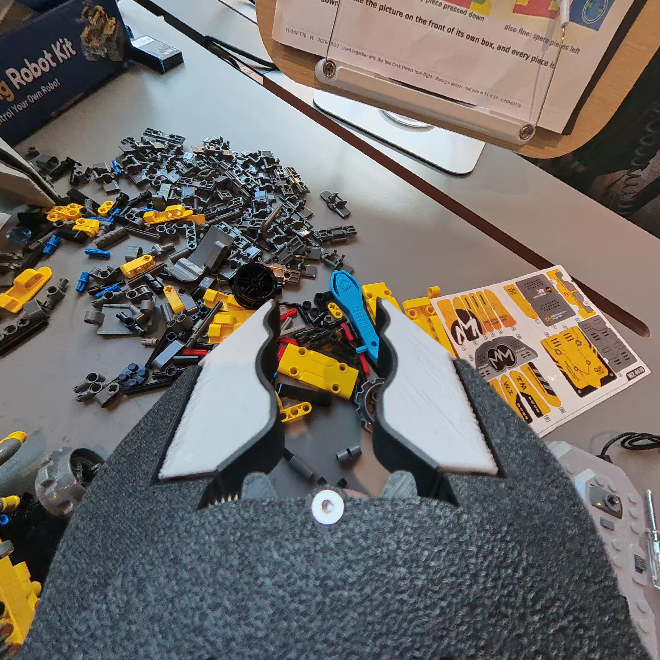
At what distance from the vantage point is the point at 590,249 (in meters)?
0.320

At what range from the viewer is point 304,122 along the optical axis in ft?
1.098

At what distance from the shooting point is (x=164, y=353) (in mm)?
189

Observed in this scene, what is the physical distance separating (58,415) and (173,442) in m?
0.168

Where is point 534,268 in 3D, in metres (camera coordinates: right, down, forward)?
(0.215, -0.065, 0.292)

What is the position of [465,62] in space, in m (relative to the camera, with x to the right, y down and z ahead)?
(0.120, -0.237, 0.245)

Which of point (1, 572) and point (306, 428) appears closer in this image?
point (1, 572)

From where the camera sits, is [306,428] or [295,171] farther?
[295,171]

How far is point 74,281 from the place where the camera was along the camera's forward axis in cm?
20.8

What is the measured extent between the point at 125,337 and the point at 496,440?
0.747 feet

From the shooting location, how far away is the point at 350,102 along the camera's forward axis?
36.3 centimetres

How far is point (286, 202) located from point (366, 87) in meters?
0.123

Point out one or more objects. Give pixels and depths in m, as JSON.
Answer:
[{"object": "yellow block", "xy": [318, 367], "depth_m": 0.202}]

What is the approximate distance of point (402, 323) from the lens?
11.4 cm

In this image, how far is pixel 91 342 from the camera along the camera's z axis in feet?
0.629

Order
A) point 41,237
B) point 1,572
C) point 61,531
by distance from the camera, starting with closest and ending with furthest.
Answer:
point 1,572 < point 61,531 < point 41,237

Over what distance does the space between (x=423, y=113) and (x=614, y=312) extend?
0.277 meters

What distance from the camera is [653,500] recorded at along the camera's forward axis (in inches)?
8.08
